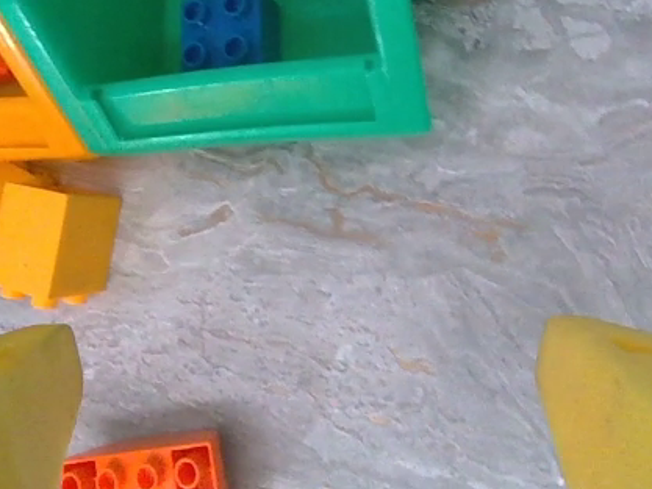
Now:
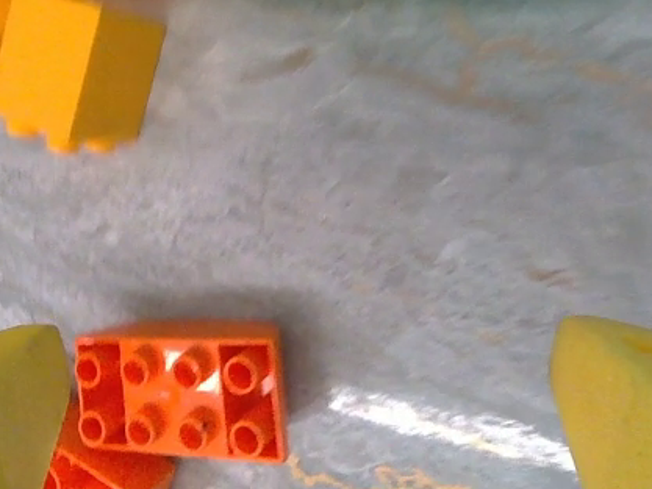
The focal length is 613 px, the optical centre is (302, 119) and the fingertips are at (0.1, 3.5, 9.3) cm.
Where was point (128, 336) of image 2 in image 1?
[103, 454]
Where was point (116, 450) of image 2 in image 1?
out of view
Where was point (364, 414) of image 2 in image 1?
out of view
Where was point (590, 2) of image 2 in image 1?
[412, 157]
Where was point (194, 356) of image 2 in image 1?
[152, 463]
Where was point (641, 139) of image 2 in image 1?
[462, 252]
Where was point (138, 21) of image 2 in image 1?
[98, 199]
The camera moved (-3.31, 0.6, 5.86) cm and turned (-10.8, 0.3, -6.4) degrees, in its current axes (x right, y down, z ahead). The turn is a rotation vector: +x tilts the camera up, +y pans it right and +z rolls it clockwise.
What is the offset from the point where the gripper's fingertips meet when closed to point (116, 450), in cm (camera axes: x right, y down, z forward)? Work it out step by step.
Match in image 1: out of view, so can't triangulate
Depth by eye: about 17.7 cm
Right of the camera = (x - centre x) * depth / focal length = (116 - 302) * 17.7 / 613 = -5.4 cm
Down from the camera = (y - centre y) * depth / focal length = (450 - 119) * 17.7 / 613 = 9.6 cm
Offset = (right, down, depth) - fingertips = (-5.4, 9.6, 17.7) - (0.1, 3.5, 9.3) = (-5.5, 6.1, 8.4) cm
Is that point where the fingertips would close? no
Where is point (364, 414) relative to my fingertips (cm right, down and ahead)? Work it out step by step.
Match in image 1: out of view, so can't triangulate
Depth by eye: about 16.6 cm
Right of the camera = (x - centre x) * depth / focal length = (364 - 302) * 16.6 / 613 = 1.7 cm
Down from the camera = (y - centre y) * depth / focal length = (414 - 119) * 16.6 / 613 = 8.0 cm
Offset = (right, down, depth) - fingertips = (1.7, 8.0, 16.6) - (0.1, 3.5, 9.3) = (1.6, 4.5, 7.3) cm
Is that point where the fingertips would close? no
